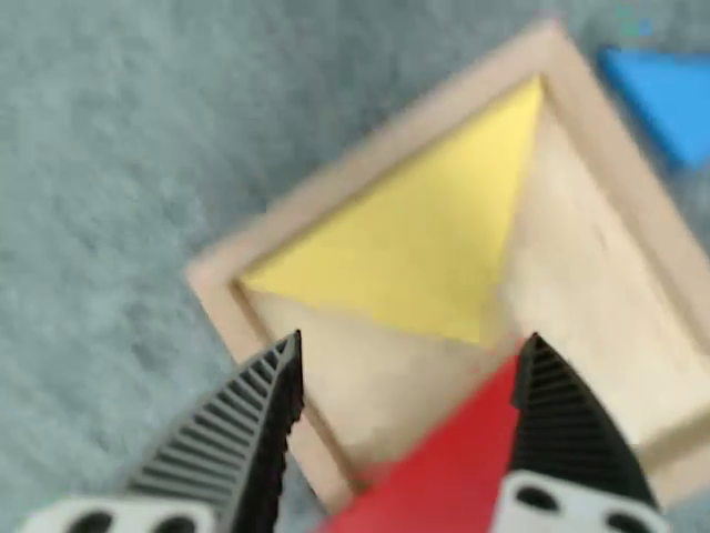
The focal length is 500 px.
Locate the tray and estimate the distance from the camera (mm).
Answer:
(223, 289), 155 mm

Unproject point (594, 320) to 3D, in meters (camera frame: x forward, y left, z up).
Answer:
(0.146, -0.072, -0.017)

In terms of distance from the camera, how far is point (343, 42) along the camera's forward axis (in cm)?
15.1

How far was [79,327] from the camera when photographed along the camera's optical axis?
169 millimetres

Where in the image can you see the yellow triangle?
[411, 243]

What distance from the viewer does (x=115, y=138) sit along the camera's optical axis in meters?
0.16

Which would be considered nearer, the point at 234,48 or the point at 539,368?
the point at 539,368

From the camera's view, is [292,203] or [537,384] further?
[292,203]

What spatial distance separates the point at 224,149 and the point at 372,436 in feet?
0.33

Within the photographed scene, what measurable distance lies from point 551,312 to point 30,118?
0.17 meters

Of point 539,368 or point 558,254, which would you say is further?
point 558,254

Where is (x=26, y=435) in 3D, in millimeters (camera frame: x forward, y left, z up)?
(175, 110, -60)

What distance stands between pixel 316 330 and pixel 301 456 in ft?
0.13

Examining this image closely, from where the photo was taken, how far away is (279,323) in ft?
0.51

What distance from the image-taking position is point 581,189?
5.52 inches

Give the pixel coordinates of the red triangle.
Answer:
(433,489)

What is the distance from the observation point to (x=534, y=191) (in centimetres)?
14.2

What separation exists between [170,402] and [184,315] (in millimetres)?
30

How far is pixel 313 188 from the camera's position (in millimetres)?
147

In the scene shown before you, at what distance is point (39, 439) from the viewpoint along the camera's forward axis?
174 millimetres
